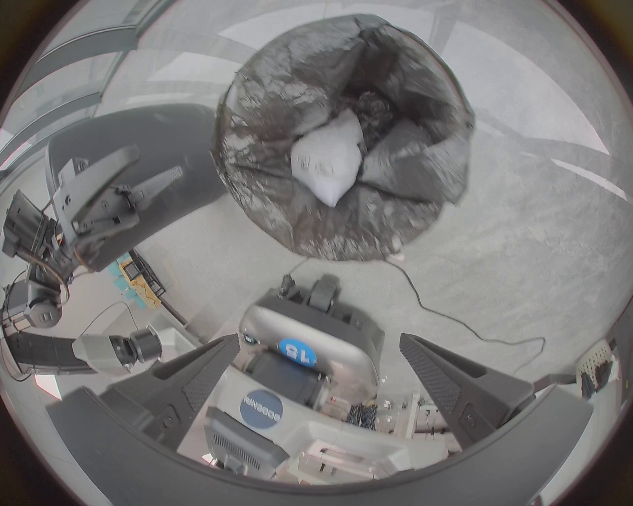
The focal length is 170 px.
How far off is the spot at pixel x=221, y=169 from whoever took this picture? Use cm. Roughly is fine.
17 cm, roughly.
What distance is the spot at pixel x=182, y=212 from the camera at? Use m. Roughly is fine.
About 0.36 m from the camera.
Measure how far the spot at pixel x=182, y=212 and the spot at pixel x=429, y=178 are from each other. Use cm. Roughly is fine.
Around 49 cm, point to point.
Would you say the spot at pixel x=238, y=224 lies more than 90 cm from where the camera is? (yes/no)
No.
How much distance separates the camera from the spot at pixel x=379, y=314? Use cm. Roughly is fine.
The camera is 56 cm from the spot at pixel x=379, y=314.
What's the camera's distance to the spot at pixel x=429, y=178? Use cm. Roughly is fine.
Approximately 10 cm.
